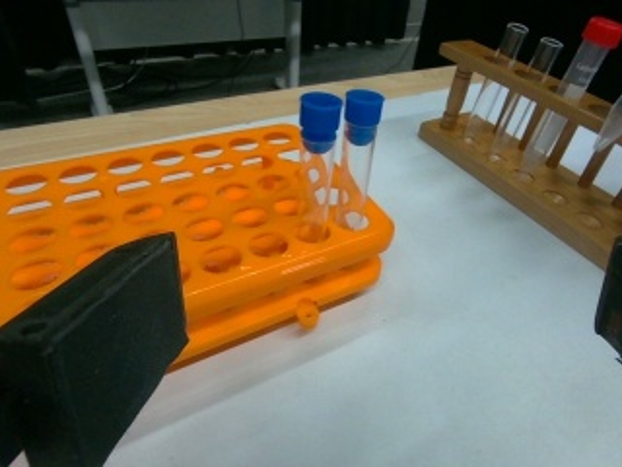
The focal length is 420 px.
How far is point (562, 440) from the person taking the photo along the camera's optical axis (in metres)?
0.18

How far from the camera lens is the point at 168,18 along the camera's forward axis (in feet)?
4.95

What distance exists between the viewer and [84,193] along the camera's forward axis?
0.23 metres

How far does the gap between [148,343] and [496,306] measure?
214mm

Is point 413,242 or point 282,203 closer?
point 282,203

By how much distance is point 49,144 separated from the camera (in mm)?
373

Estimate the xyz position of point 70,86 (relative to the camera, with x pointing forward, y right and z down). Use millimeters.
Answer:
(1802, -969, -596)

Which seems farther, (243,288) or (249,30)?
(249,30)

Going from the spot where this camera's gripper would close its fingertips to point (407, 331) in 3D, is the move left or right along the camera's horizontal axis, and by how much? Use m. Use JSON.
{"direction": "right", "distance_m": 0.032}

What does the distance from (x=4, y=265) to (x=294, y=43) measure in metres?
1.70

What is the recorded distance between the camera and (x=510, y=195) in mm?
314

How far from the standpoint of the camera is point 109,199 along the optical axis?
0.22 meters

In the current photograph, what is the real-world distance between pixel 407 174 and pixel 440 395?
0.19 metres

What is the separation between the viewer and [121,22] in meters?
1.46

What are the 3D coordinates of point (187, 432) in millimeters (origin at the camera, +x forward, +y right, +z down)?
(180, -51, 83)

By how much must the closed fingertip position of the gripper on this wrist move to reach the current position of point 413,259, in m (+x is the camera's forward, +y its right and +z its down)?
(0.151, 0.045, 0.009)

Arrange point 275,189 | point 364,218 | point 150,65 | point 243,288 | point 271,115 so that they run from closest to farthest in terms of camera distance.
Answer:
1. point 243,288
2. point 364,218
3. point 275,189
4. point 271,115
5. point 150,65

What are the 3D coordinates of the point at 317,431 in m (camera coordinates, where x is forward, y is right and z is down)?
(0.182, 0.003, 0.085)

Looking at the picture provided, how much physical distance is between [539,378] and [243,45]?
7.273 ft

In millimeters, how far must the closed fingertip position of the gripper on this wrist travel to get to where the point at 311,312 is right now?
104

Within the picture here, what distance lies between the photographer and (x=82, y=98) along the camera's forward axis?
68.35 inches

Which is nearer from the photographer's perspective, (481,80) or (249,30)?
(481,80)

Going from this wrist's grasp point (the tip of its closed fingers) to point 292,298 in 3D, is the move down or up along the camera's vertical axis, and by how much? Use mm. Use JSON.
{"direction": "down", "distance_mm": 24}

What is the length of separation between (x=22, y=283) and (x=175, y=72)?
1988mm

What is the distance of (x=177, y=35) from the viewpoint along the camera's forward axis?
1561 mm

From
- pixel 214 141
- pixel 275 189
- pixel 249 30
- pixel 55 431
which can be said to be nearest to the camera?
pixel 55 431

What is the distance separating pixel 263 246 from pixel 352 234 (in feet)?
0.14
